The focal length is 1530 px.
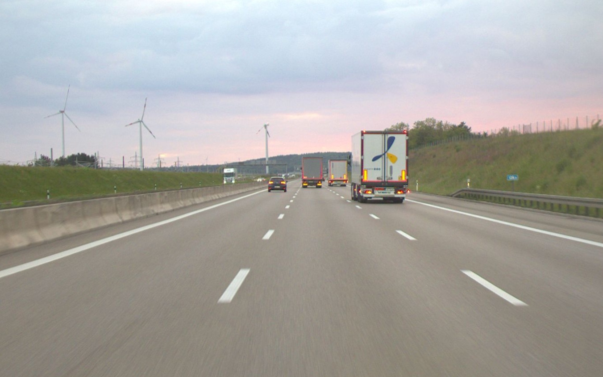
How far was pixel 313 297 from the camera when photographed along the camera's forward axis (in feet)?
61.9

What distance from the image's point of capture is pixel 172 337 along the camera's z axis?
47.0 ft

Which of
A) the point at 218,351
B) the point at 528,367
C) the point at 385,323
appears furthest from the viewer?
the point at 385,323

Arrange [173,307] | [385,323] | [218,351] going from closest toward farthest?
[218,351], [385,323], [173,307]

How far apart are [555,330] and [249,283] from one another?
675cm

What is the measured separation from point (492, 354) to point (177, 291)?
24.5 ft

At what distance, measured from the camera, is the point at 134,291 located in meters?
19.8

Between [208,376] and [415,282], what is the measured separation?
1035 cm

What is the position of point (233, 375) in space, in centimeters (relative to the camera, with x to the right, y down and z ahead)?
(-52, 141, 1159)

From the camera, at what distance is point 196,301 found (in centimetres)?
1826

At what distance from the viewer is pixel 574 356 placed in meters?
12.9

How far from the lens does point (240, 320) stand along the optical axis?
15.9m

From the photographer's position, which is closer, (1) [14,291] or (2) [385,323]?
(2) [385,323]

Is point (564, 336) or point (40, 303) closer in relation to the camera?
point (564, 336)

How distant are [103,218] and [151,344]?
91.9ft

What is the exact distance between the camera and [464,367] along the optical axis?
1209cm

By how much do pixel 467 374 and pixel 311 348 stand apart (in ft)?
6.78

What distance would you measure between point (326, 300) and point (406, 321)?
2.66 metres

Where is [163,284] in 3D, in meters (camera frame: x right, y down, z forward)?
(-1.89, 1.31, 20.91)

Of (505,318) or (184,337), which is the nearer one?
(184,337)

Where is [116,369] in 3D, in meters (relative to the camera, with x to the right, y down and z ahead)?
(-1.44, 1.40, 11.90)

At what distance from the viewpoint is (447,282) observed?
71.2ft

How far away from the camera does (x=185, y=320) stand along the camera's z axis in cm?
1608
